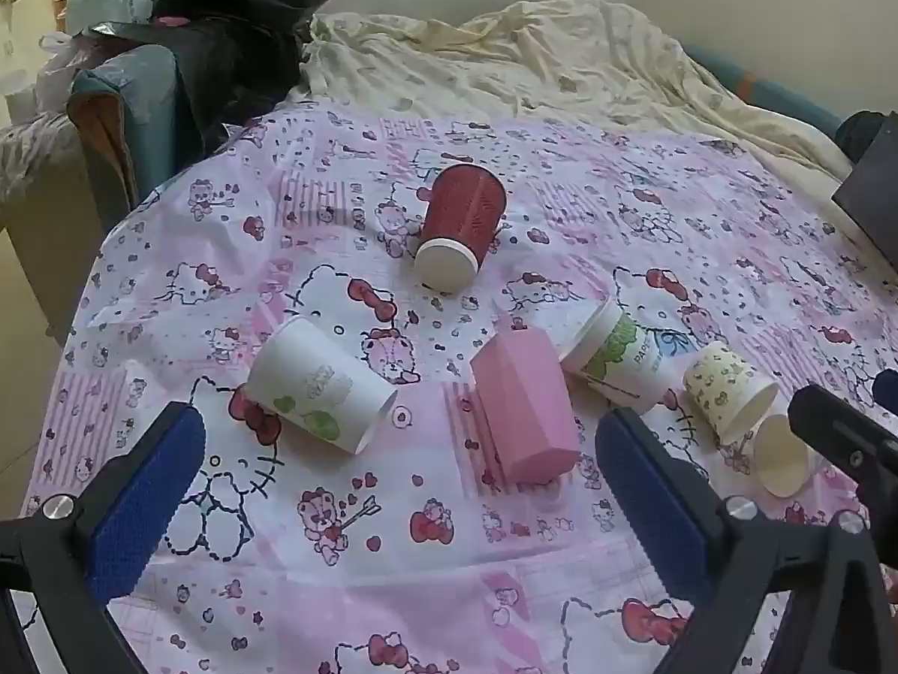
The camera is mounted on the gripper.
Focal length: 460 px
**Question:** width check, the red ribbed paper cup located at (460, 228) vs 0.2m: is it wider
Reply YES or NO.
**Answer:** NO

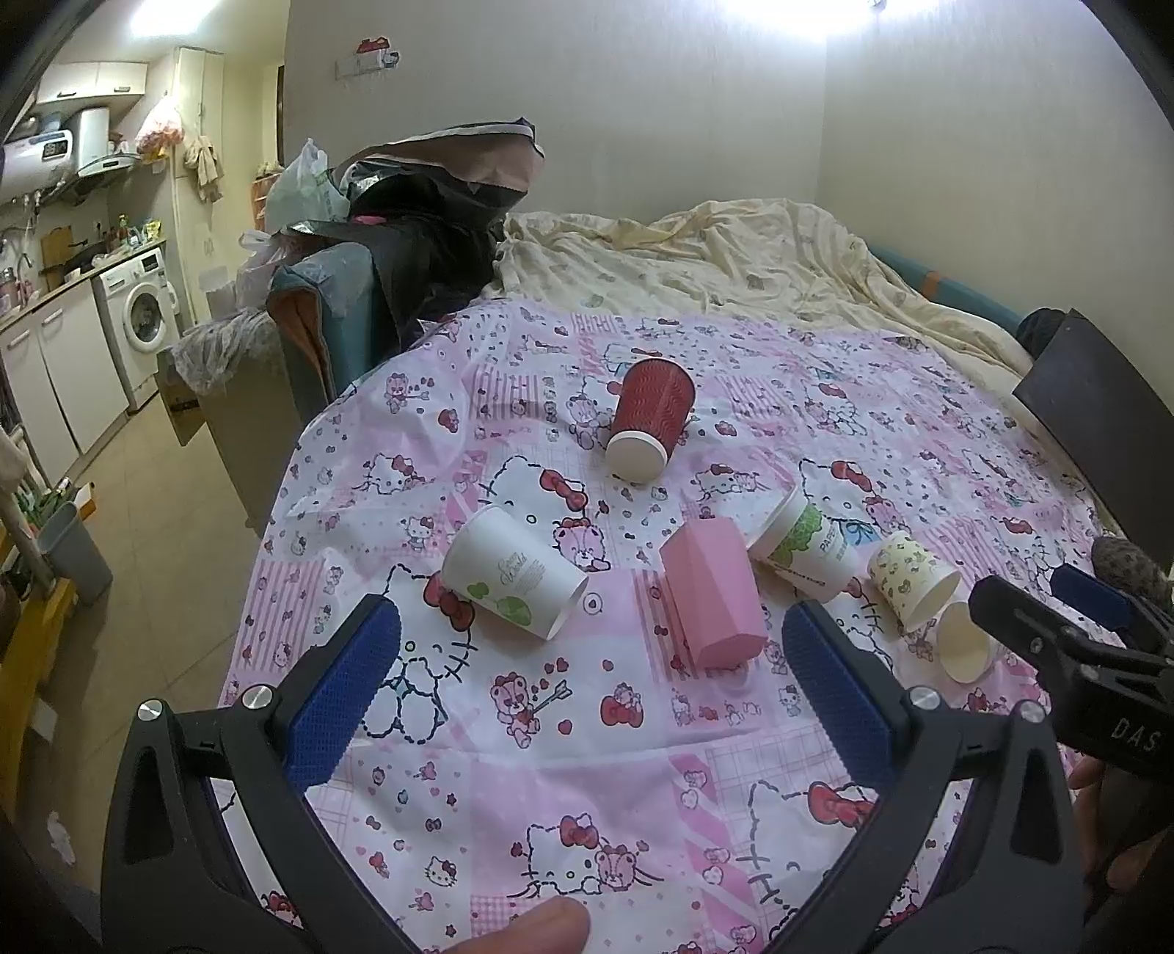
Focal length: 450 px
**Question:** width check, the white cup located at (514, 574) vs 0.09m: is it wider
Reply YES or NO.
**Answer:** NO

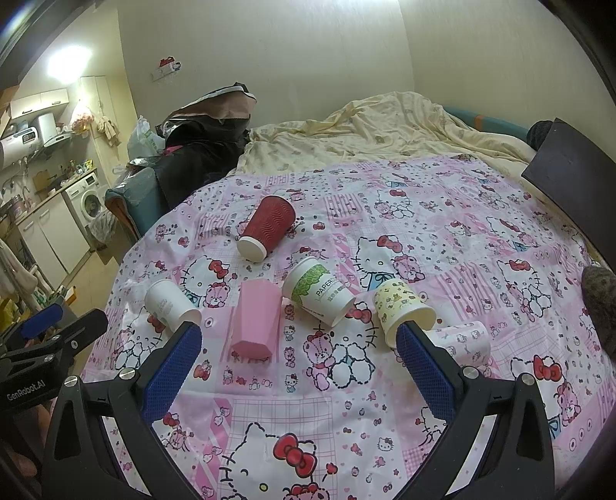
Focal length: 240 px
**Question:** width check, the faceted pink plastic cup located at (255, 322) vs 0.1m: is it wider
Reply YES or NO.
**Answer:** NO

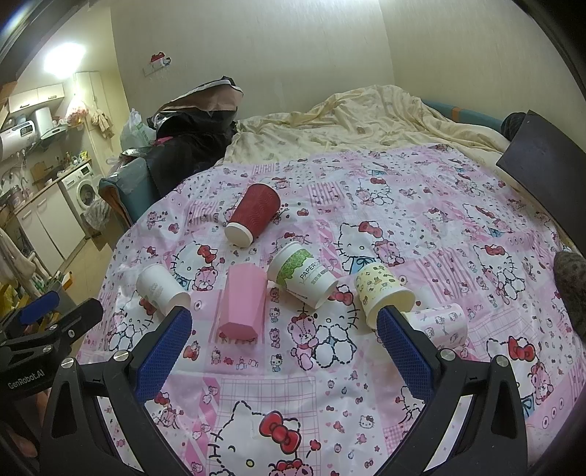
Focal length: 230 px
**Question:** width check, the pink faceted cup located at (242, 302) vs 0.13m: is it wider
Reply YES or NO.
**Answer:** NO

